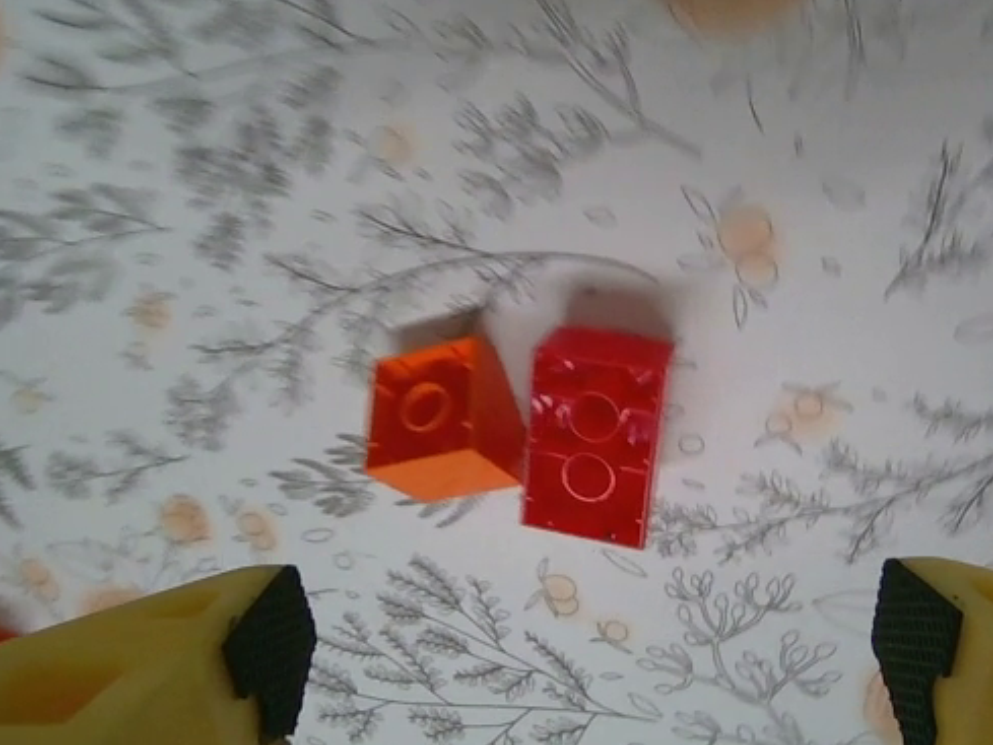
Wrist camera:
### If this camera image were flipped horizontally twice, which side of the red brick near (596,433) would the orange brick near (441,415) be on: right or left?
Left

### If the arm slides the red brick near (596,433) to the right in the image, does that move it toward or away from the orange brick near (441,415)?
Away from

